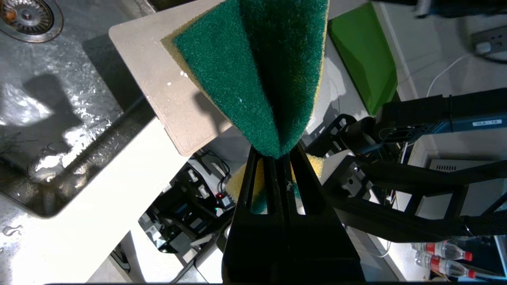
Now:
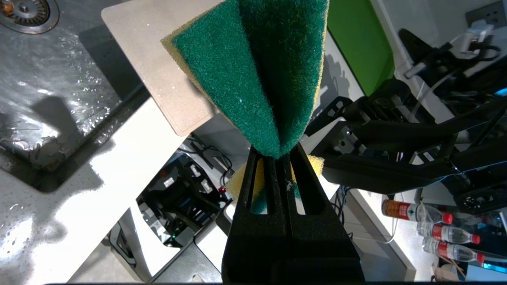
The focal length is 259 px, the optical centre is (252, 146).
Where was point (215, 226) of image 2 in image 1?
[215, 249]
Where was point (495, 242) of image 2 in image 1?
[487, 259]
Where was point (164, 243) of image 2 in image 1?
[159, 248]
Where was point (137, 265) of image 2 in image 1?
[131, 270]
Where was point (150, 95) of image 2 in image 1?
[155, 114]
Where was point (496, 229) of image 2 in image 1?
[488, 247]
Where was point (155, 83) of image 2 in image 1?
[160, 103]
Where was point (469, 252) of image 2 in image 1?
[461, 268]
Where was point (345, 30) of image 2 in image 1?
[351, 46]
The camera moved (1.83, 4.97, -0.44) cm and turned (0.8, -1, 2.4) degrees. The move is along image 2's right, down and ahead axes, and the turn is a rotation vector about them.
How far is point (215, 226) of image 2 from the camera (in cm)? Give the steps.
Match in image 1: (215, 249)
Lens distortion: small
Corrected for the turn = (215, 249) rotated by (-0.8, 1, -2.4) degrees = (224, 254)
Disparity in y = 254 - 226 = 28 px
Pixels from centre = 254 - 146 = 108 px
Depth = (focal length * move down - pixels from centre * move ahead) / disparity = (259 * 4.97 - 108 * (-0.44)) / 28 = (1287.23 - (-47.52)) / 28 = 1334.75 / 28 = 47.7 cm
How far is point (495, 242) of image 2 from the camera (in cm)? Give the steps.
Match in image 1: (487, 259)
Lens distortion: small
Corrected for the turn = (487, 259) rotated by (-0.8, 1, -2.4) degrees = (502, 255)
Disparity in y = 255 - 242 = 13 px
Pixels from centre = 255 - 146 = 109 px
Depth = (focal length * move down - pixels from centre * move ahead) / disparity = (259 * 4.97 - 109 * (-0.44)) / 13 = (1287.23 - (-47.96)) / 13 = 1335.19 / 13 = 102.7 cm
